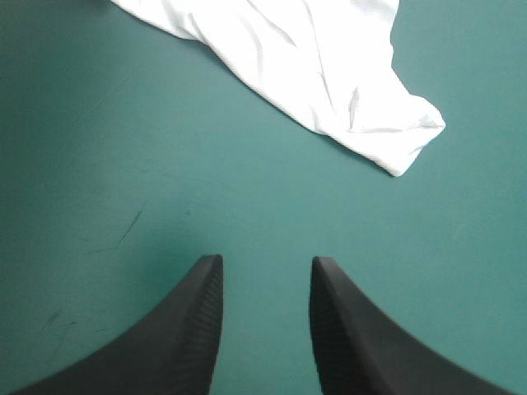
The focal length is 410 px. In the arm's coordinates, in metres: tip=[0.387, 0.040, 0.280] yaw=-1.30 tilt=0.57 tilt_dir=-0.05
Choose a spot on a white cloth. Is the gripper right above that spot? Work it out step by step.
White cloth: pixel (315, 57)
Spot straight below the gripper: (211, 263)
Offset right in the image ≈ 0.081 m
Offset up in the image ≈ 0.176 m
Image right, in the arm's axes = (cos(yaw), sin(yaw)) = (cos(-1.30), sin(-1.30)) = (0.267, -0.964)
Image up, in the arm's axes = (-sin(yaw), cos(yaw)) = (0.964, 0.267)
Move = offset right × image right + offset up × image up = 0.081 × (0.267, -0.964) + 0.176 × (0.964, 0.267) = (0.191, -0.031) m
Goal = tip + move = (0.387, 0.040) + (0.191, -0.031) = (0.578, 0.009) m
Distance to move = √(0.191² + (-0.031)²) = 0.193 m
Lined up (within 0.02 m)? 0.193 ≥ 0.02, so no
